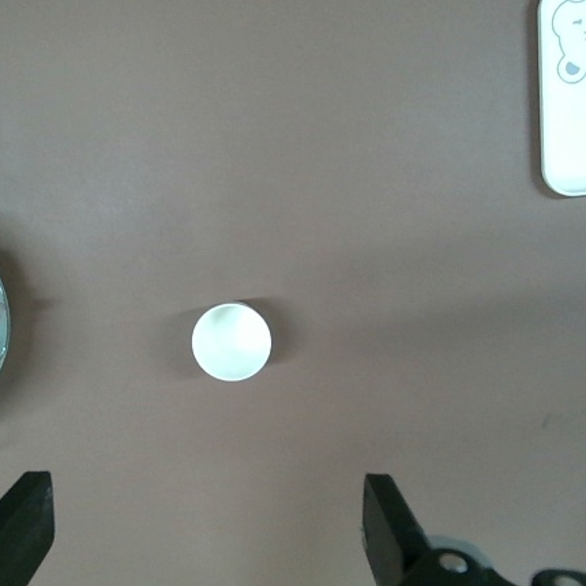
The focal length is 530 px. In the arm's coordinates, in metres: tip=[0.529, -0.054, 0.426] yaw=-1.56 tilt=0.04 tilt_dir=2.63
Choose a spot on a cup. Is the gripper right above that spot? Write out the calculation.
Cup: pixel (229, 337)
Spot straight below the gripper: (238, 322)
Gap right in the picture ≈ -0.009 m
Gap up in the picture ≈ -0.016 m
Picture right, in the arm's axes = (cos(yaw), sin(yaw)) = (cos(-1.56), sin(-1.56)) = (0.011, -1.000)
Picture up, in the arm's axes = (-sin(yaw), cos(yaw)) = (1.000, 0.011)
Move = gap right × picture right + gap up × picture up = -0.009 × (0.011, -1.000) + (-0.016) × (1.000, 0.011) = (-0.016, 0.009) m
Goal = tip + move = (0.529, -0.054) + (-0.016, 0.009) = (0.513, -0.045) m
Length of the move = √((-0.016)² + 0.009²) = 0.018 m
Lined up (within 0.02 m)? 0.018 < 0.02, so yes
